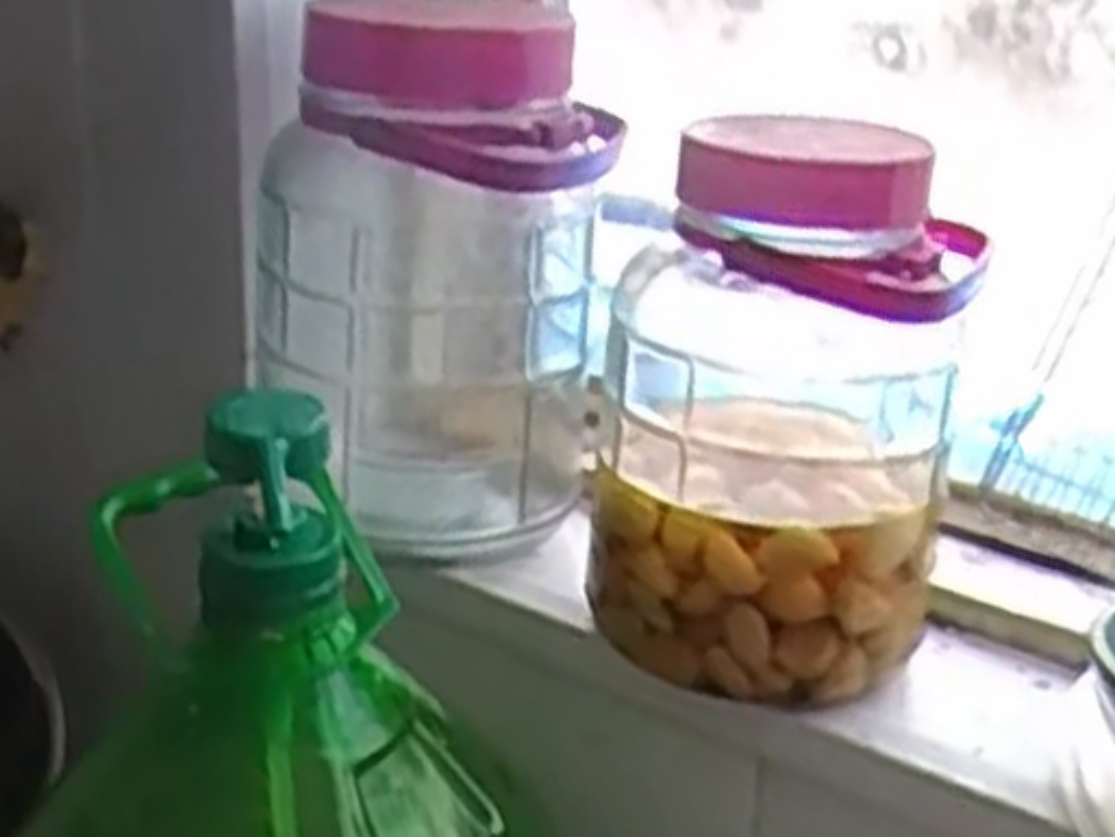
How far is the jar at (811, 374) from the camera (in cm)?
65.7
